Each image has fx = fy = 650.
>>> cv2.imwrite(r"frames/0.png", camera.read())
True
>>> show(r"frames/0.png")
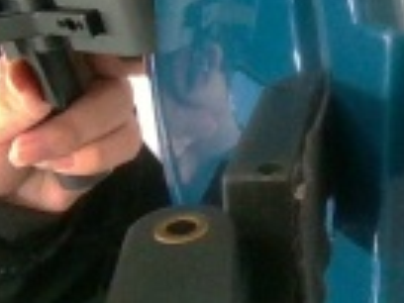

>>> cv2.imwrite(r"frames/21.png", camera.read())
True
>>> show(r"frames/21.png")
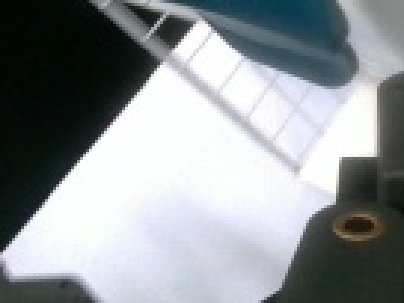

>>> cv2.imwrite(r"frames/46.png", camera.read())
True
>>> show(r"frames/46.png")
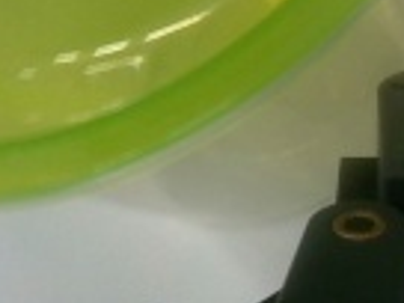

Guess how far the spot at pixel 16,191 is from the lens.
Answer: 16.5 cm
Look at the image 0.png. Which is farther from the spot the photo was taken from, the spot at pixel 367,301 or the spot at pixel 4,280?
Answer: the spot at pixel 4,280
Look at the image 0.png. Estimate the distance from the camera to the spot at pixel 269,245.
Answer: 7.4 cm
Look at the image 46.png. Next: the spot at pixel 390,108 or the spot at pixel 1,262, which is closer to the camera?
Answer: the spot at pixel 390,108
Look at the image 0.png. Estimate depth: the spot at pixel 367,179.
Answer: 9.1 cm
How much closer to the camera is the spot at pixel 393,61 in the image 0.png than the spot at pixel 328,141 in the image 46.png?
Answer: 3.7 cm
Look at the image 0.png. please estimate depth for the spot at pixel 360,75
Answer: 9.0 cm
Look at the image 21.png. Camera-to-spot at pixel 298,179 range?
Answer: 41.3 cm
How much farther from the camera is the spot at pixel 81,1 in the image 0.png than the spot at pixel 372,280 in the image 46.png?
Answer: 16.0 cm
